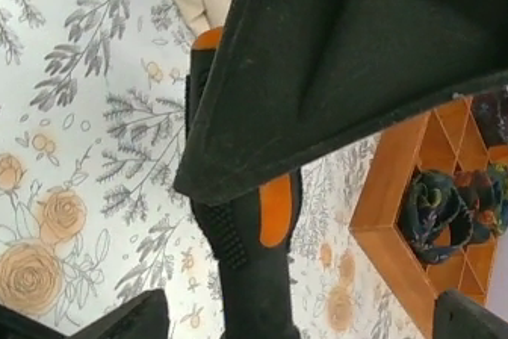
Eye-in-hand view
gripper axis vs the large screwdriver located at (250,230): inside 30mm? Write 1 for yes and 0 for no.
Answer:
1
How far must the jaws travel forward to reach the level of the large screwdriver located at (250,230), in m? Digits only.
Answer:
0.019
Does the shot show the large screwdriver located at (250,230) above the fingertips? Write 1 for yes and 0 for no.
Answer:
1
